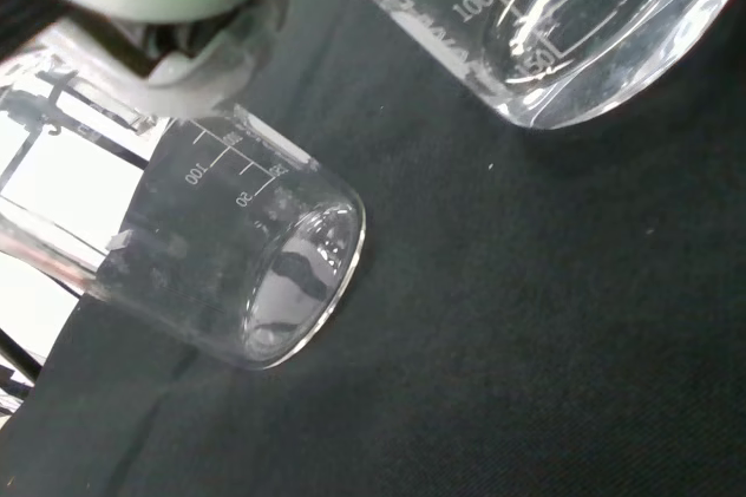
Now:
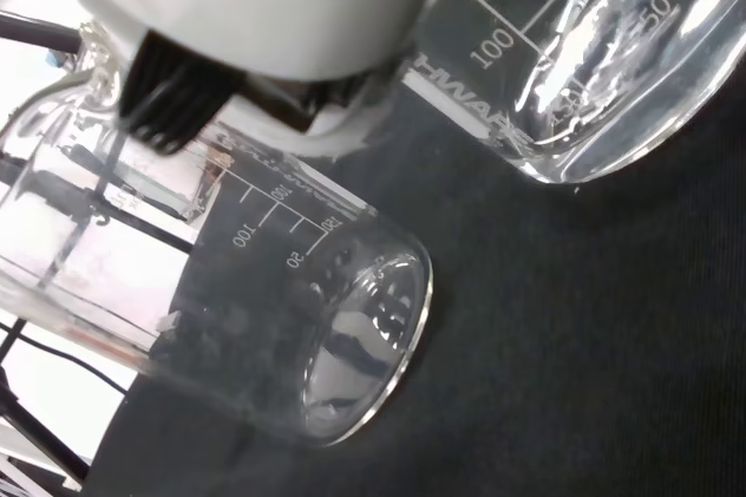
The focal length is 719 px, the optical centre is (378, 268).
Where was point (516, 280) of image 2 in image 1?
[433, 239]
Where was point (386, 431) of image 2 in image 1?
[312, 360]
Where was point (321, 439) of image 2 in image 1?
[258, 363]
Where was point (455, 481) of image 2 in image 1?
[361, 407]
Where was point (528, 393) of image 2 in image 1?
[427, 339]
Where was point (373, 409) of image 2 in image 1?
[304, 340]
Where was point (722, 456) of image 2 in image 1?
[555, 404]
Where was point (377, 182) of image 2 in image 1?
[330, 125]
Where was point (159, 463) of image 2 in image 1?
[111, 369]
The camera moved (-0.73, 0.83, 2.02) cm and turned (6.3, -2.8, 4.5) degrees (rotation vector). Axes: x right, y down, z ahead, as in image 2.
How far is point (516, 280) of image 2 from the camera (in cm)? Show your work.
Match in image 1: (433, 239)
Lens distortion: small
Without the rotation = (433, 239) rotated by (-6.3, 2.8, -4.5) degrees = (469, 312)
Shift in x = 469 - 516 = -47 px
Pixels from centre = 469 - 378 = 91 px
Depth = (focal length * move right - pixels from centre * move ahead) / shift = (719 * (-0.73) - 91 * 2.02) / (-47) = (-524.87 - 183.82) / (-47) = -708.69 / (-47) = 15.1 cm
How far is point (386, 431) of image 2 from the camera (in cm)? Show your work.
Match in image 1: (312, 360)
Lens distortion: small
Without the rotation = (312, 360) rotated by (-6.3, 2.8, -4.5) degrees = (357, 445)
Shift in x = 357 - 386 = -29 px
Pixels from centre = 357 - 378 = -21 px
Depth = (focal length * move right - pixels from centre * move ahead) / shift = (719 * (-0.73) - (-21) * 2.02) / (-29) = (-524.87 - (-42.42)) / (-29) = -482.45 / (-29) = 16.6 cm
